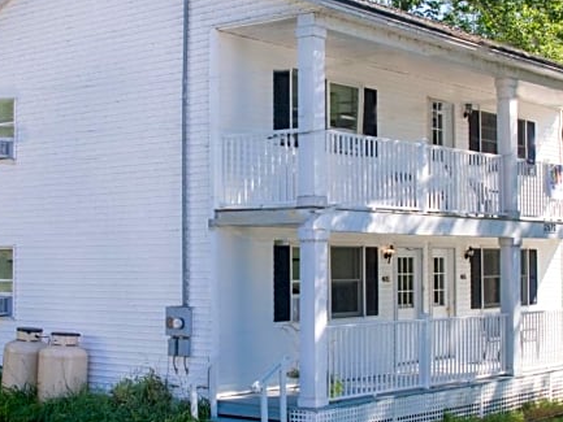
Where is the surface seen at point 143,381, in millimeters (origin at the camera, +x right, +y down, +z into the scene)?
(-1949, 2416, 14588)

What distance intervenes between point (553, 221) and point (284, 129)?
19.2ft

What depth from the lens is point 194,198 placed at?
14.6 m

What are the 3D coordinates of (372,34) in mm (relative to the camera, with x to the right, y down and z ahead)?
(1284, -2490, 14218)

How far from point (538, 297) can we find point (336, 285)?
6.97 metres

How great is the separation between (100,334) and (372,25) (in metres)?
6.24

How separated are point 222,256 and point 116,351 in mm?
2416

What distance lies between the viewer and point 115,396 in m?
14.3

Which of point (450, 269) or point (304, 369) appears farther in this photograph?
point (450, 269)

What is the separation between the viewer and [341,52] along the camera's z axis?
15704 mm

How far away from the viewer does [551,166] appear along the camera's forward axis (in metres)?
18.3

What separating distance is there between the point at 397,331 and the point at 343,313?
2.63 m

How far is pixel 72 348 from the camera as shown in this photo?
50.7 ft

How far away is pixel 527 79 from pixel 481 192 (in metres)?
2.60

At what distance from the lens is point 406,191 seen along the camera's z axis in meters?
14.8

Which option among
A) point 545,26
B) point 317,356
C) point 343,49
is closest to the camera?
point 317,356

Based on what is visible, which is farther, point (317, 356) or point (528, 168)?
point (528, 168)

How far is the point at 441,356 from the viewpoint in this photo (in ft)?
49.2

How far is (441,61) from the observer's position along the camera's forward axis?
626 inches

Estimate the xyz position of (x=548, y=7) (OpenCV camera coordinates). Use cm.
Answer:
(834, -638, 3135)

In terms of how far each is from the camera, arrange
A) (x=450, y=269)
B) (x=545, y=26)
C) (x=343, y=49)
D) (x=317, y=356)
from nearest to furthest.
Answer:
1. (x=317, y=356)
2. (x=343, y=49)
3. (x=450, y=269)
4. (x=545, y=26)

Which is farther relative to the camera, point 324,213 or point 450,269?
point 450,269

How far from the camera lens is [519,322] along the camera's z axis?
16620 mm
